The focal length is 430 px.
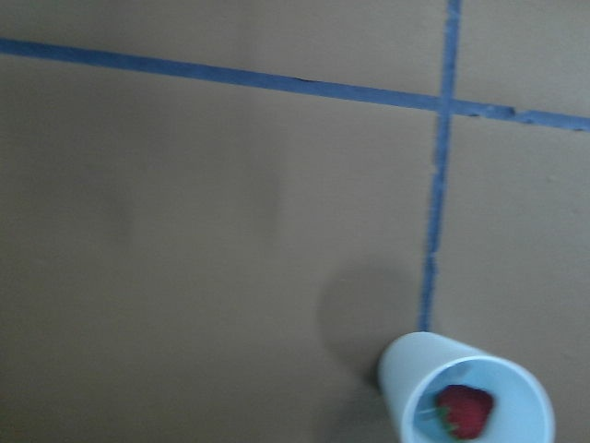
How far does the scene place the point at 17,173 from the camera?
0.871ft

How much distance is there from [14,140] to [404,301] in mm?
268

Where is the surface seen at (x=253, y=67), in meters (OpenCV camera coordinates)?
(-0.027, -0.099, 0.273)

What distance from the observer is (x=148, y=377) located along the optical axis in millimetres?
277

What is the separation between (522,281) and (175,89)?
0.262m

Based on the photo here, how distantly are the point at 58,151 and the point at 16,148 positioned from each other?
0.085ft

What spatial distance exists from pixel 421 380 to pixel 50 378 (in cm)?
22.8

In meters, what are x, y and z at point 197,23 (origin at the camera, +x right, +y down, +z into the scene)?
(-0.061, -0.126, 0.269)

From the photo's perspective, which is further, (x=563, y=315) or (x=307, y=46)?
(x=563, y=315)

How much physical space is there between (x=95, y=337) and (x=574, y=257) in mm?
324

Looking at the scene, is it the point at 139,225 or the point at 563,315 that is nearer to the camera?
the point at 139,225

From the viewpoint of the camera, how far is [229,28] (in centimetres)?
27.1

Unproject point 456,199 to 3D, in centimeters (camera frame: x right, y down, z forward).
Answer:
(10.8, -1.6, 28.7)

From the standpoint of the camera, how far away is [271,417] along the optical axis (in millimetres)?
283

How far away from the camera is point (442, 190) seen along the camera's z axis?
11.25 inches

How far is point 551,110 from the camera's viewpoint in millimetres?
289

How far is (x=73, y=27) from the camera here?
10.38 inches

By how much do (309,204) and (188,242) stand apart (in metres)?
0.081

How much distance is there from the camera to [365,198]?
28.2cm

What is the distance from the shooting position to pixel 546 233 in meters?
0.292
